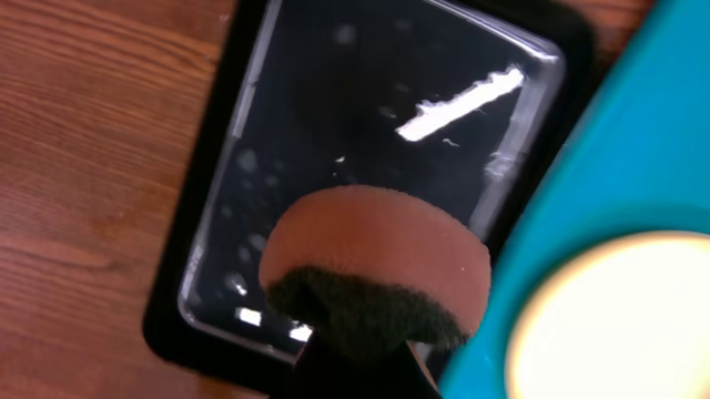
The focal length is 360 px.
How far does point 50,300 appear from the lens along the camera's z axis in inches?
10.35

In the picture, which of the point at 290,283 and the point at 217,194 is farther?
the point at 217,194

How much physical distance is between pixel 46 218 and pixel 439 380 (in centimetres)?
30.0

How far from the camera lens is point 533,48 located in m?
0.211

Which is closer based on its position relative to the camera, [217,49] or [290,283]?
[290,283]

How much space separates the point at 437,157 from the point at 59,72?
24.9cm

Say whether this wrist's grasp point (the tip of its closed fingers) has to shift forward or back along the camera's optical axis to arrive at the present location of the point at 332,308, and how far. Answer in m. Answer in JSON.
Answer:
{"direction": "back", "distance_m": 0.026}

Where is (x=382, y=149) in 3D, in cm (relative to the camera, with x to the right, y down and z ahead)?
(1.6, -3.2, 22.5)

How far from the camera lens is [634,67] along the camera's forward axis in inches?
8.36

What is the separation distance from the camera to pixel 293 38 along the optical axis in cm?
21.4

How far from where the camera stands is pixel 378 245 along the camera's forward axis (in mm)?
73

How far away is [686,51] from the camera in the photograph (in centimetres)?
21.2

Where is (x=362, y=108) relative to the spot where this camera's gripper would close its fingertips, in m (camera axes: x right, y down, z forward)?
(0.005, -0.090, 0.126)

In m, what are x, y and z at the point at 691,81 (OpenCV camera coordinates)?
(0.202, -0.072, 0.215)

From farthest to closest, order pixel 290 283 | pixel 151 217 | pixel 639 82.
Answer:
pixel 151 217, pixel 639 82, pixel 290 283

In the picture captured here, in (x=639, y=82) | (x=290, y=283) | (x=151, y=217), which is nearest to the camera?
(x=290, y=283)

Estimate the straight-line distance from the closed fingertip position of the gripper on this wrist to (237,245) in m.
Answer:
0.167

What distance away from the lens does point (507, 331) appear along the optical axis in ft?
0.818

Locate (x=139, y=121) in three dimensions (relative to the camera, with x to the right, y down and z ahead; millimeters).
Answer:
(-142, -52, 235)

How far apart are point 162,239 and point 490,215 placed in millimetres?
223

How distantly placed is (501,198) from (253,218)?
161 mm

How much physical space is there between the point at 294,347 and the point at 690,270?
0.889ft

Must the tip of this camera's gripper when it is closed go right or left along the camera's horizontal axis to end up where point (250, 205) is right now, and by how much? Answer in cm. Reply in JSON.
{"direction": "left", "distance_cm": 6.8}

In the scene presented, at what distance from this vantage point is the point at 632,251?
9.21 inches

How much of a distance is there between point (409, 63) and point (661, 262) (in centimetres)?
21.0

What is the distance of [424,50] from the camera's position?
0.212 meters
